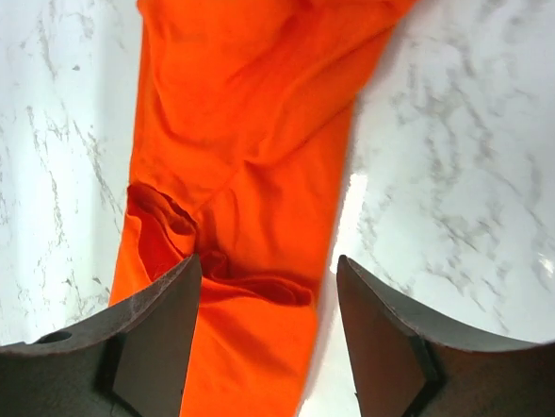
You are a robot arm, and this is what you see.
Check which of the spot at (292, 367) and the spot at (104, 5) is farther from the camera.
the spot at (104, 5)

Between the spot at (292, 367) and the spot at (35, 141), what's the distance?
40.3 cm

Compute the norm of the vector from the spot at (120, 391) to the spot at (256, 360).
21.1 cm

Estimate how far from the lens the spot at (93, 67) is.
36.1 cm

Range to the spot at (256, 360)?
26.7 cm

